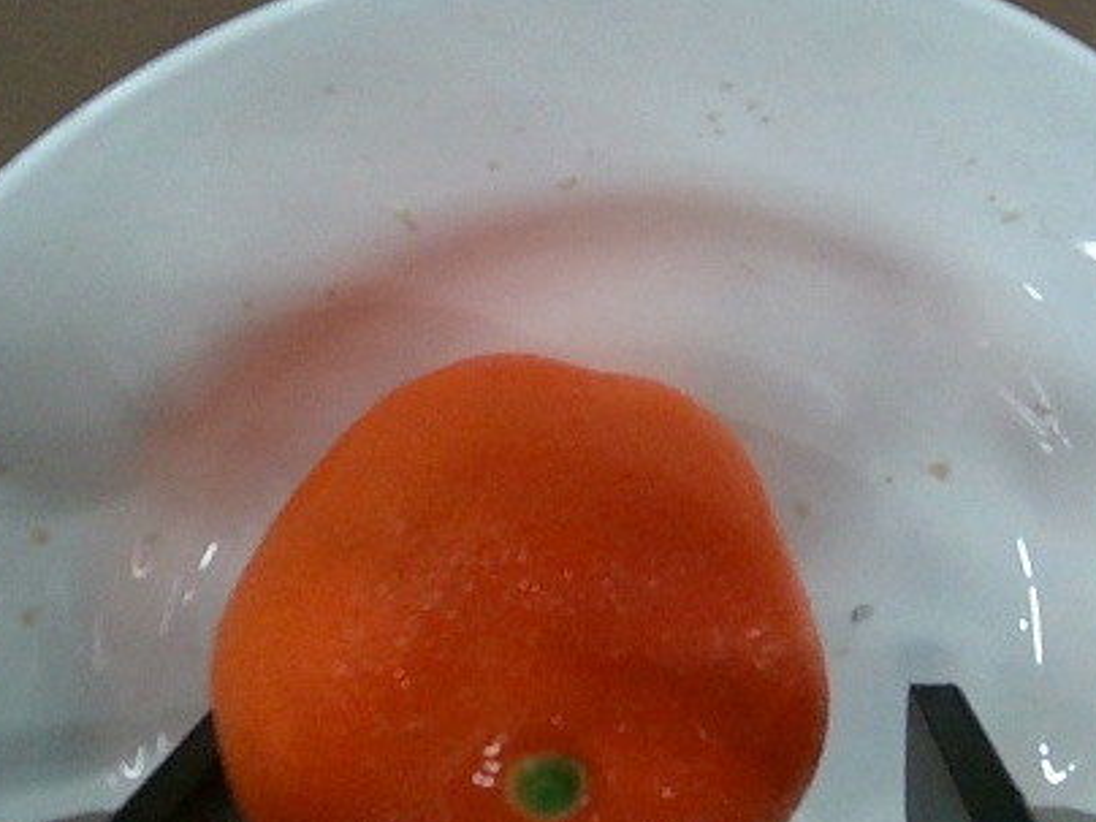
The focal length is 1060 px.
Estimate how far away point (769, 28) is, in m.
0.127
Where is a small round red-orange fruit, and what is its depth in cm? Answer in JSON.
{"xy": [524, 655], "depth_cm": 10.9}
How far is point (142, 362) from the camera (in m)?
0.140
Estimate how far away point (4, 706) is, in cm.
14.9
